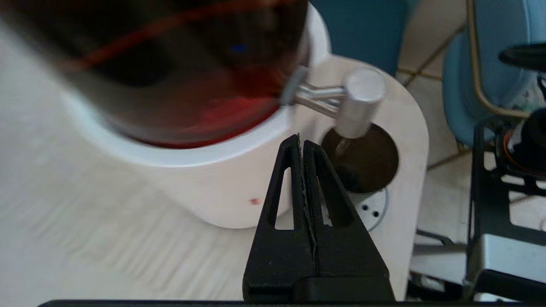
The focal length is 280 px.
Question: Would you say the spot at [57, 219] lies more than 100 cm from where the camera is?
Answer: no

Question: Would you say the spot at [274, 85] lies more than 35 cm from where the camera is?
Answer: no

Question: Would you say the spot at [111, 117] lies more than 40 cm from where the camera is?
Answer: no

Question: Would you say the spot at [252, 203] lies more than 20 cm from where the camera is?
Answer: yes

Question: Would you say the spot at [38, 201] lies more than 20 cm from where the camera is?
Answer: yes

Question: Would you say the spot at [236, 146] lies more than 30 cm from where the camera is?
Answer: no

